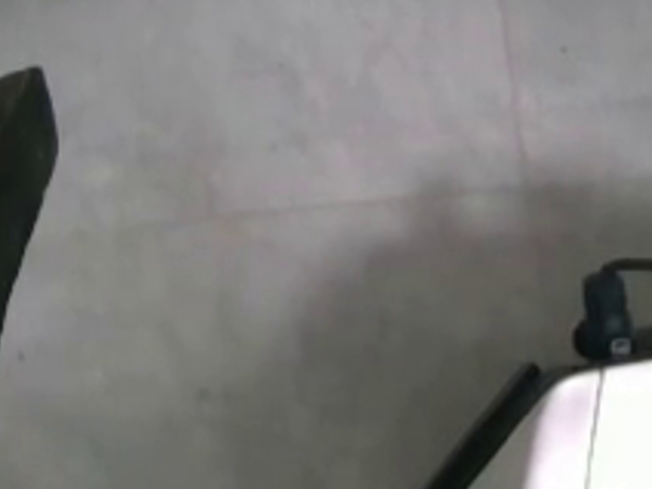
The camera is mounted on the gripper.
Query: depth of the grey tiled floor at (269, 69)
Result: Roughly 80 centimeters.
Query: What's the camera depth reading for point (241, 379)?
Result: Roughly 79 centimeters.
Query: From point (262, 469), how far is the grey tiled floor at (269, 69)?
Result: Roughly 31 centimeters.
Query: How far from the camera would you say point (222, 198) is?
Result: Roughly 80 centimeters.
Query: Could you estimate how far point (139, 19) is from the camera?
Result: Roughly 80 centimeters.
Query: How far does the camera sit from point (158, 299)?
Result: Roughly 79 centimeters.
